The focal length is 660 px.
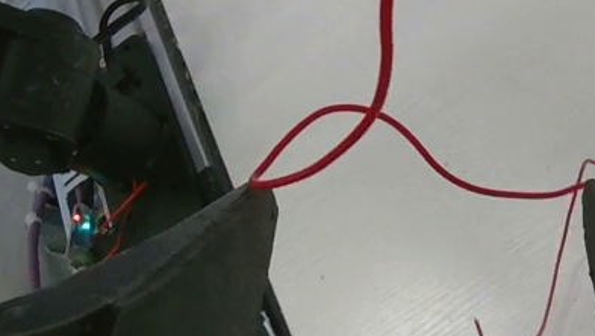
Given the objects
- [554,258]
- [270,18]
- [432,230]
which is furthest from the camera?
[270,18]

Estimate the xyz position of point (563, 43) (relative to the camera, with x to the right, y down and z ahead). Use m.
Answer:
(0.163, -0.076, 0.375)

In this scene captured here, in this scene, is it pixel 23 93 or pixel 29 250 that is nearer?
pixel 23 93

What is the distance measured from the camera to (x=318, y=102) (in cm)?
45.8

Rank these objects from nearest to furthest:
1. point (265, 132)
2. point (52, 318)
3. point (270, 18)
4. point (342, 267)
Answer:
point (52, 318)
point (342, 267)
point (265, 132)
point (270, 18)

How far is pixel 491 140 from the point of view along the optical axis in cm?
38.2

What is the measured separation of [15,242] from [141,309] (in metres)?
0.511

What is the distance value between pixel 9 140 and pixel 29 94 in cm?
2.8

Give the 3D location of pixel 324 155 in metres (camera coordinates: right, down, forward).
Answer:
(0.020, -0.009, 0.442)

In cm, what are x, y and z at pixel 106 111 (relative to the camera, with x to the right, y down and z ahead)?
(-12.1, -3.8, 45.9)

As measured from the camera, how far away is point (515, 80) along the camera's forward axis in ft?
1.264

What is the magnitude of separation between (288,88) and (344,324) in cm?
17.2

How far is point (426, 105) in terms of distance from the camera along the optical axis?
1.355ft

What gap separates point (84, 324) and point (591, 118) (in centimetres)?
33.8

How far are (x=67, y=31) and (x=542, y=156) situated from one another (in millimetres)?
289

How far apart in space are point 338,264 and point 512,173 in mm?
121

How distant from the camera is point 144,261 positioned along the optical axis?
0.104 metres

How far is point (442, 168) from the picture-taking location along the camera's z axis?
1.290 feet

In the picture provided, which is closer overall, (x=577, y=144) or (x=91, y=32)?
(x=577, y=144)

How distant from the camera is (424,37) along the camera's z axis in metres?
0.429

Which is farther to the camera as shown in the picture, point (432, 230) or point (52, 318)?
point (432, 230)

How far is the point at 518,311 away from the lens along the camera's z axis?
1.133ft

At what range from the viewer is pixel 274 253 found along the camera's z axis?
43.9cm
